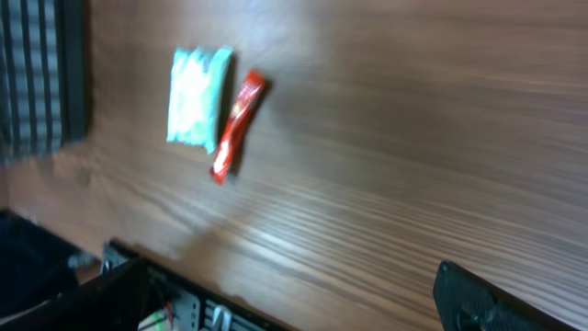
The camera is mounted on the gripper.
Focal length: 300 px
For the fingers to line up with the teal packet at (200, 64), the hand should shift 11.5 cm left.
Measured in the wrist cam image, the teal packet's vertical distance from the end effector's aim line is 3.1 cm up.
The approach depth from the fingertips to the teal packet is about 31.7 cm.
